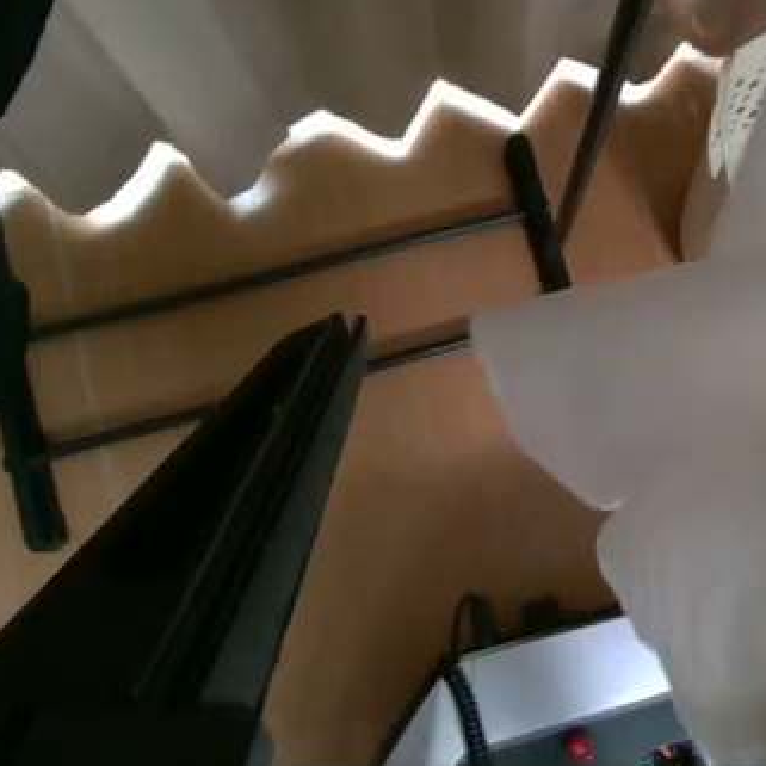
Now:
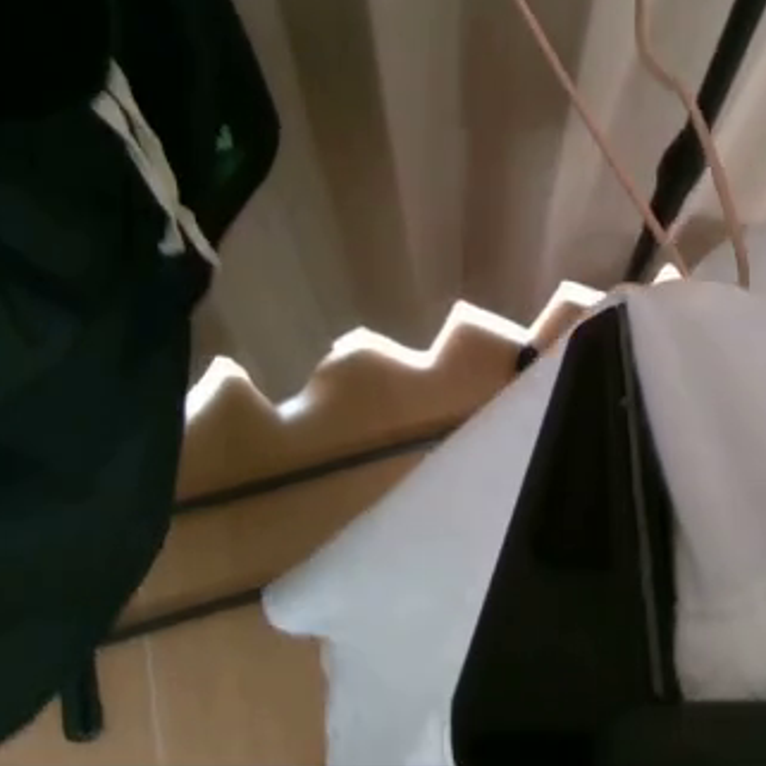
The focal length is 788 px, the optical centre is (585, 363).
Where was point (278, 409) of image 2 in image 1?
[229, 202]
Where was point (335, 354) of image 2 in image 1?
[292, 140]
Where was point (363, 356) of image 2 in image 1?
[326, 143]
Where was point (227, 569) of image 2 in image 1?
[184, 380]
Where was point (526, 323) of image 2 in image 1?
[515, 108]
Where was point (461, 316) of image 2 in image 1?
[440, 97]
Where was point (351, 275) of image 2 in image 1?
[298, 48]
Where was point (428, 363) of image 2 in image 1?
[402, 153]
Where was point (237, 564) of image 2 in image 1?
[193, 375]
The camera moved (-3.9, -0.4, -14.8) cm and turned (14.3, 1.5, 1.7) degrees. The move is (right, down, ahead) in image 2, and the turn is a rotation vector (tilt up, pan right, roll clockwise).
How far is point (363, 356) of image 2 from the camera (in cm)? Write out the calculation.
Same point in image 1: (326, 143)
Lens distortion: small
Without the rotation = (326, 143) rotated by (-14.3, -1.5, -1.7) degrees = (309, 352)
Shift in x = 309 - 363 = -54 px
Pixels from centre = 309 - 585 = -276 px
Depth = (focal length * move right - pixels from centre * move ahead) / shift = (788 * (-3.9) - (-276) * (-14.8)) / (-54) = (-3073.2 - 4084.8) / (-54) = -7158 / (-54) = 132.6 cm
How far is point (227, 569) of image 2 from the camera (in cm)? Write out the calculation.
Same point in image 1: (184, 380)
Lens distortion: small
Without the rotation = (184, 380) rotated by (-14.3, -1.5, -1.7) degrees = (145, 597)
Shift in x = 145 - 227 = -82 px
Pixels from centre = 145 - 585 = -440 px
Depth = (focal length * move right - pixels from centre * move ahead) / shift = (788 * (-3.9) - (-440) * (-14.8)) / (-82) = (-3073.2 - 6512) / (-82) = -9585.2 / (-82) = 116.9 cm
